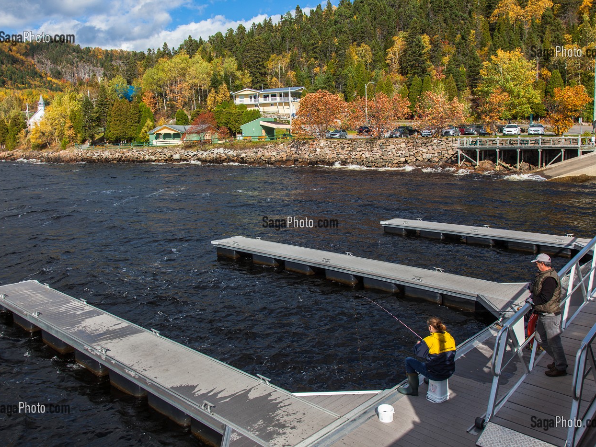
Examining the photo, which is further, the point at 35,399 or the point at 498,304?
the point at 498,304

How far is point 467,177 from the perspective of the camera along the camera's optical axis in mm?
47366

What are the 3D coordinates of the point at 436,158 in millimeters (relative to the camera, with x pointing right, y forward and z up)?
(16703, 56087, 7793)

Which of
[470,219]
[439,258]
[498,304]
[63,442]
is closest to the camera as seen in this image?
[63,442]

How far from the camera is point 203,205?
38.1 meters

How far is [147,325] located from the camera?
1607cm

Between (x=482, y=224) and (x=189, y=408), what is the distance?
22154 mm

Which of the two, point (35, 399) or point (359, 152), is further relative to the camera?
point (359, 152)

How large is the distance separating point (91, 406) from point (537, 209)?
95.4 feet

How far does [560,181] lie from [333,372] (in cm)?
3732

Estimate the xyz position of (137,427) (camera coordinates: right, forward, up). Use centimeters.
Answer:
(-373, 1084, -473)

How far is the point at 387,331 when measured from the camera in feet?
49.4

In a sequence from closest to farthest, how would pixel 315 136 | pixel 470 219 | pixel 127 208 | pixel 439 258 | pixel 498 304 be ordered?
pixel 498 304 → pixel 439 258 → pixel 470 219 → pixel 127 208 → pixel 315 136

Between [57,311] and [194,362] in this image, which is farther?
[57,311]

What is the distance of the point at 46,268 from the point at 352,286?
14808 mm

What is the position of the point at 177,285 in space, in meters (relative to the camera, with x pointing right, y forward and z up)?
(-5.13, 19.88, -2.63)

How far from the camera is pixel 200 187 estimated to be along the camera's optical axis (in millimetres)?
48605

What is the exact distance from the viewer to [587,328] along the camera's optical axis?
32.1ft

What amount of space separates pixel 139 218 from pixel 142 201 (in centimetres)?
749

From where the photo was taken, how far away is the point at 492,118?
6751cm

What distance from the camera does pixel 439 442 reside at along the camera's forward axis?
7666mm

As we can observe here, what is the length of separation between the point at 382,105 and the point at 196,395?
6533 cm

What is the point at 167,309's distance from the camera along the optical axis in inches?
685
